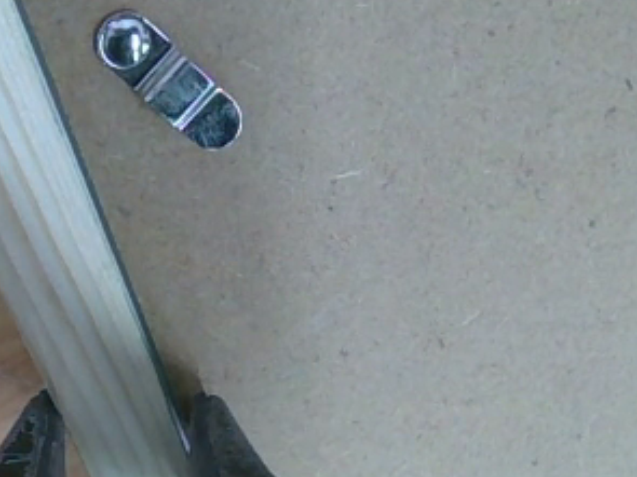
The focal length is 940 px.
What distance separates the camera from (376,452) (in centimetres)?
17.4

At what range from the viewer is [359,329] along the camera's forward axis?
0.159m

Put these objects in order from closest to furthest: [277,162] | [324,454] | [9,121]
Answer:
[9,121] → [277,162] → [324,454]

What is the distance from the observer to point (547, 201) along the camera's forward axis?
16.2cm

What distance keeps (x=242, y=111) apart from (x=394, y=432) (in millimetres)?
71

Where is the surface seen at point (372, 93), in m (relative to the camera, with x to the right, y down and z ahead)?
(0.007, -0.021, 0.140)

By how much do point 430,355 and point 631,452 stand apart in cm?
6.0

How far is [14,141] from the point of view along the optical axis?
11.7cm

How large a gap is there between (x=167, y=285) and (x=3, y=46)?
0.046 metres

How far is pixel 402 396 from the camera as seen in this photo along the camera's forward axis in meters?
0.170

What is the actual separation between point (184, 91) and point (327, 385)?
6.0 cm

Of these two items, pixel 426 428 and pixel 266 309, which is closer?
pixel 266 309

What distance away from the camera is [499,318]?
0.556 ft

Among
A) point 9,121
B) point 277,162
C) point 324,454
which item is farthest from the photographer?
point 324,454

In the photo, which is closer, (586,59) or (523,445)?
(586,59)

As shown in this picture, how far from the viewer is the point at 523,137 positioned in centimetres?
15.3

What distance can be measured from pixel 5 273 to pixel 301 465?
70mm

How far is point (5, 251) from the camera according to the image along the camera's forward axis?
0.124 m

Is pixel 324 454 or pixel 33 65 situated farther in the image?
pixel 324 454

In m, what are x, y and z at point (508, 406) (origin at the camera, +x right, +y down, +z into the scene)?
(0.034, 0.032, 0.181)

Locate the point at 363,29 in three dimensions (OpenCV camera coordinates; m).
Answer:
(0.005, -0.029, 0.135)

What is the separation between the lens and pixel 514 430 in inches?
7.28

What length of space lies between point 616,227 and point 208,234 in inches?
2.83
